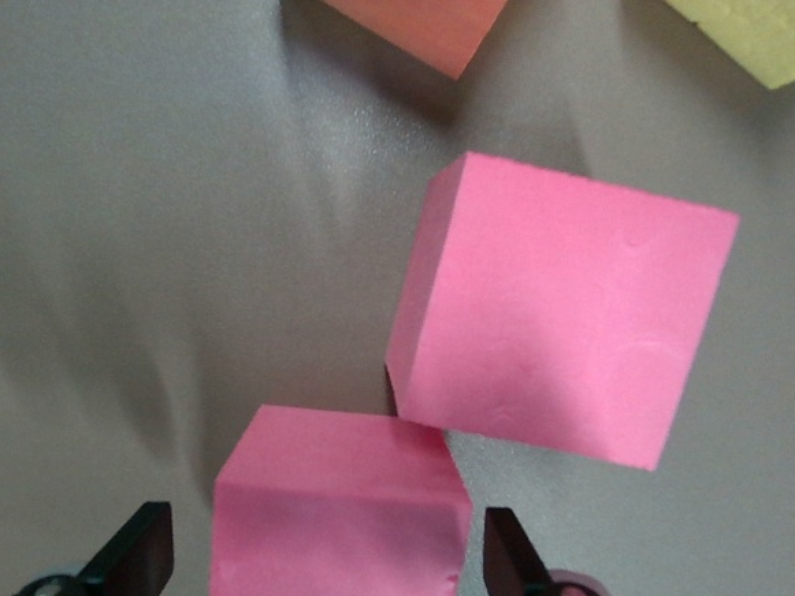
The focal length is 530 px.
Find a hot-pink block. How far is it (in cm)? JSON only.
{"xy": [333, 535], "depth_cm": 12.3}
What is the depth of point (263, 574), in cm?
12.4
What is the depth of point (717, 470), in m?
0.185
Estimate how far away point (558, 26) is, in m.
0.160
